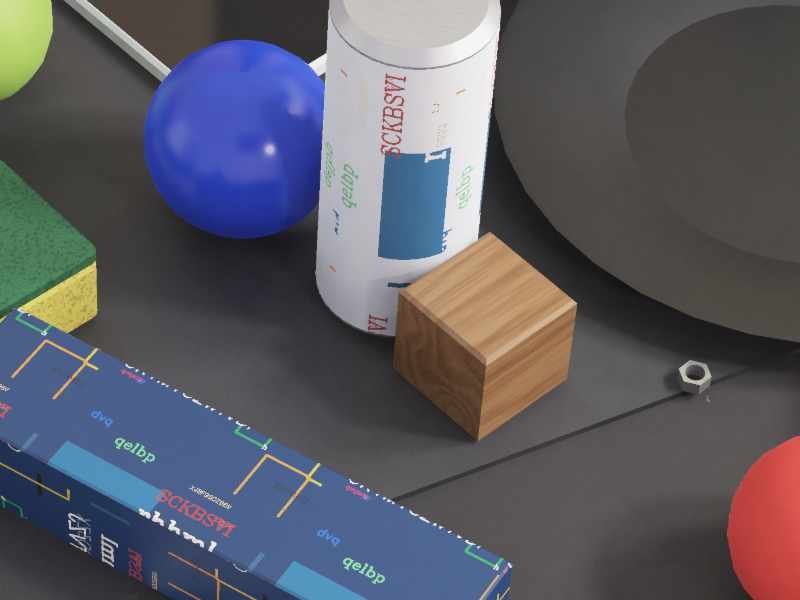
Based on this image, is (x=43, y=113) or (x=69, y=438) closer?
(x=69, y=438)

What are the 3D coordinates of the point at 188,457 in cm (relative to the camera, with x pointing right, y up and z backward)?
(-6.5, -4.8, -102.6)

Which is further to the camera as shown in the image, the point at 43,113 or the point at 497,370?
the point at 43,113

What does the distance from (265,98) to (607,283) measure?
5.34 inches

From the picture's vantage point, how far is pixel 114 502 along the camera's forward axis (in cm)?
101.5

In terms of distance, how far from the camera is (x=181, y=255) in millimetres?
1129

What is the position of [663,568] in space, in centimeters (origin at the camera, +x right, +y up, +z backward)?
(8.3, -8.5, -105.6)

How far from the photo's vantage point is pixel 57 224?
1090 millimetres

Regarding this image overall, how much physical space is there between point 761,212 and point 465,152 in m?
0.147

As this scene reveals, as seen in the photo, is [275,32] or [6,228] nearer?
[6,228]

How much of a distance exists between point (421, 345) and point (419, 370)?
1.3 centimetres

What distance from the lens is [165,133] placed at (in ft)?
3.601

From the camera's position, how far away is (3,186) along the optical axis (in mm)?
1100

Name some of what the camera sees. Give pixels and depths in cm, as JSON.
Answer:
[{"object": "block", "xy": [483, 335], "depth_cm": 105.9}, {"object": "nut", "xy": [697, 371], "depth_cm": 110.4}]

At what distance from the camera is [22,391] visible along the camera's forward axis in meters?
1.039

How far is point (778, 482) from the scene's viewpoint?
101.3 cm

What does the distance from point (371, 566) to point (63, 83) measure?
262 millimetres

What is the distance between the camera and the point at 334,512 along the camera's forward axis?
1014mm
